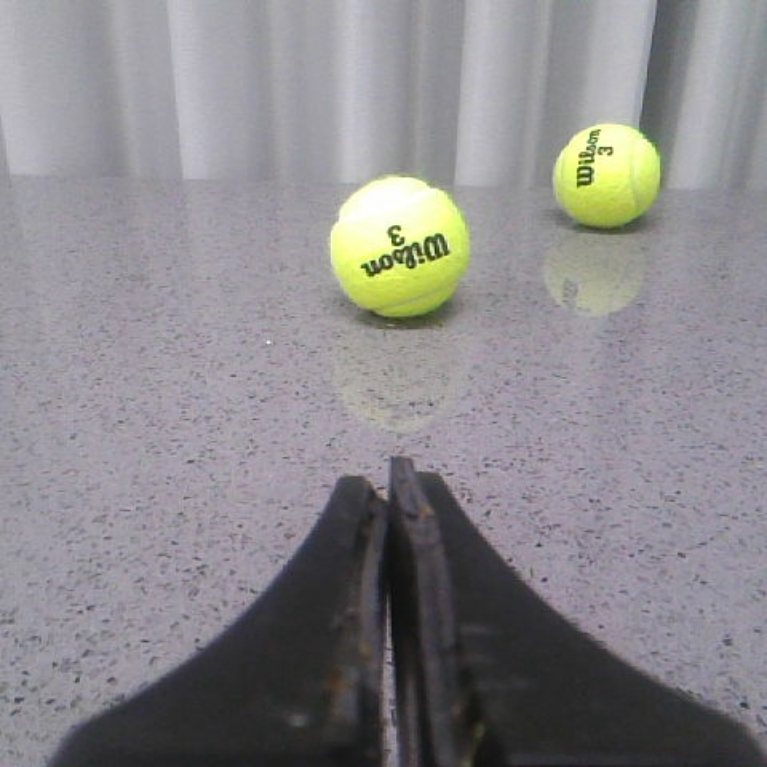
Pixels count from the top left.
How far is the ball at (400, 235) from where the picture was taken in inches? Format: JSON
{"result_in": 14}
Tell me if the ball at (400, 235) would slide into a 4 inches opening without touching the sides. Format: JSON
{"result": true}
